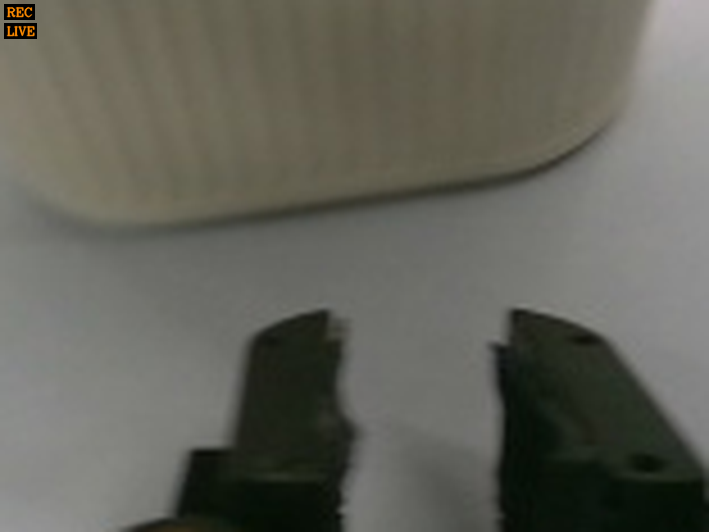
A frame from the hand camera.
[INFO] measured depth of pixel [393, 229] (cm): 14.2
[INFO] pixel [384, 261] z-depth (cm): 13.9
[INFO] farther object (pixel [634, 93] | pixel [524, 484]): pixel [634, 93]
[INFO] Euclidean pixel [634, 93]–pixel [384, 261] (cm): 4.8
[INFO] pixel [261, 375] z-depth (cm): 8.7
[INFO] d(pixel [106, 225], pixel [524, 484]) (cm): 8.1
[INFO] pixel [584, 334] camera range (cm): 9.4
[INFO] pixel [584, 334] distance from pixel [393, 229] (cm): 5.2
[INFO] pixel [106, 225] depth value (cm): 14.5
